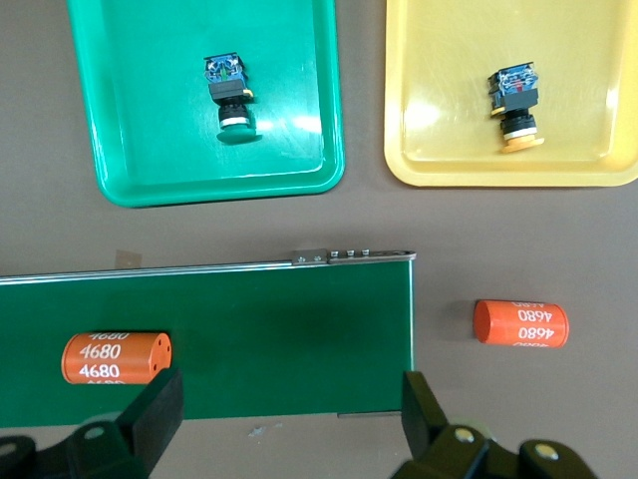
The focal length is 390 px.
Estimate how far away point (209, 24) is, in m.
0.387
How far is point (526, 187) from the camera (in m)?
0.407
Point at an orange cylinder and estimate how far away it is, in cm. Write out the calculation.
Location: (96, 358)
Opposite edges: (62, 358), (170, 358)
Apparent span = 170 - 62 = 108 px
True span ≈ 9.7 cm
Depth = focal length · true span / apparent span = 390 · 9.7 / 108 = 35.0 cm
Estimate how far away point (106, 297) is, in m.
0.365
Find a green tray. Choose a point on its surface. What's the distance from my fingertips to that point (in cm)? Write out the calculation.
Where the fingertips would meet: pixel (296, 381), depth ≈ 16.4 cm
Green tray: pixel (152, 110), depth ≈ 40.2 cm
Ahead = object depth - fingertip depth = 40.2 - 16.4 = 23.8 cm
Right of the fingertips ≈ -16.7 cm
Down from the fingertips ≈ -19.7 cm
Distance = √(ahead² + right² + down²) = √(23.8² + (-16.7)² + (-19.7)²) = 35.1 cm
